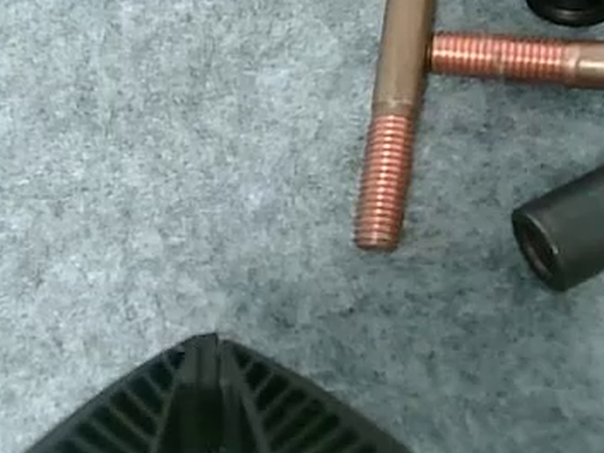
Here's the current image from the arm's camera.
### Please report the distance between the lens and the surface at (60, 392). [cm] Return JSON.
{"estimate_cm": 16.0}

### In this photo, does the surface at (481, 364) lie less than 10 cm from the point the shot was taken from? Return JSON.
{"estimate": false}

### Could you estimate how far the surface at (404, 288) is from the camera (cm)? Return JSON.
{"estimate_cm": 15.8}

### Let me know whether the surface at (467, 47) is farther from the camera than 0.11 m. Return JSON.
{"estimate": true}

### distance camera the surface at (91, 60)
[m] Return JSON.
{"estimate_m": 0.181}

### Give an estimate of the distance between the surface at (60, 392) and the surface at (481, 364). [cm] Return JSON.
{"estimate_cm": 8.6}

